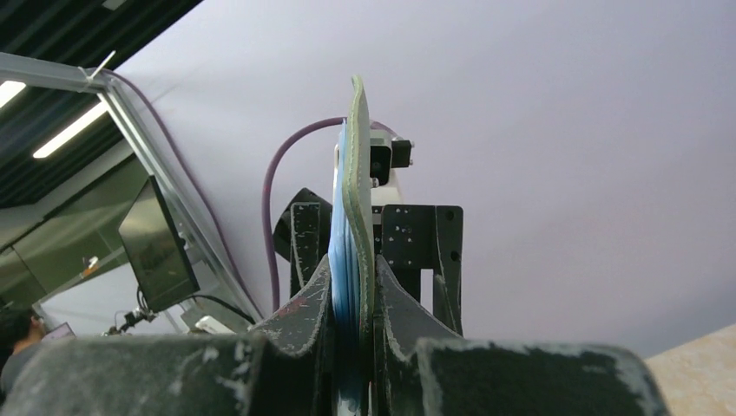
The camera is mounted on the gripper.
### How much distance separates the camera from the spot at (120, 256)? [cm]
333.0

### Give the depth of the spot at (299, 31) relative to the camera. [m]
0.663

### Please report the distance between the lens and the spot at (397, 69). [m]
0.650

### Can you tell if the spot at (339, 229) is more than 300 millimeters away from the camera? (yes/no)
No.

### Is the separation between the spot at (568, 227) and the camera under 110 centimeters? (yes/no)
Yes.

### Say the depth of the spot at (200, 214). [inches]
29.4

